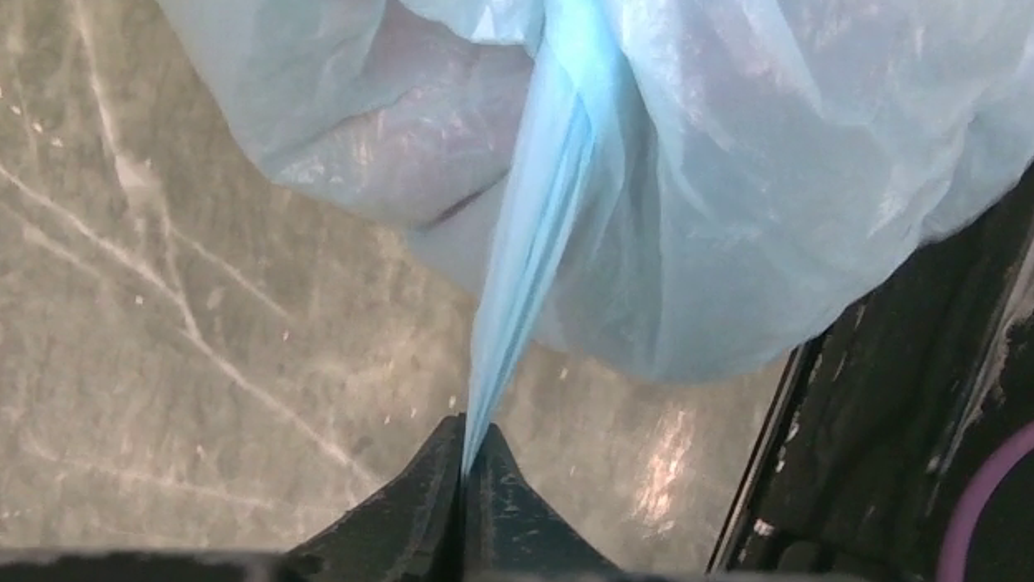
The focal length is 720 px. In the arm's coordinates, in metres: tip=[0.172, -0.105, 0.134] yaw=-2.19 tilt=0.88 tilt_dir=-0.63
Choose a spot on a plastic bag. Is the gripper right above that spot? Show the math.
Plastic bag: at (832, 100)
Where the gripper would land: (483, 396)
Error right in the image ≈ 0.068 m
Error up in the image ≈ 0.065 m
Image right, in the arm's axes = (cos(yaw), sin(yaw)) = (cos(-2.19), sin(-2.19)) = (-0.580, -0.814)
Image up, in the arm's axes = (-sin(yaw), cos(yaw)) = (0.814, -0.580)
Move = error right × image right + error up × image up = 0.068 × (-0.580, -0.814) + 0.065 × (0.814, -0.580) = (0.013, -0.093) m
New position = tip + move = (0.172, -0.105) + (0.013, -0.093) = (0.185, -0.198) m
Distance to move = √(0.013² + (-0.093)²) = 0.094 m
Lined up (within 0.02 m)? 0.094 ≥ 0.02, so no
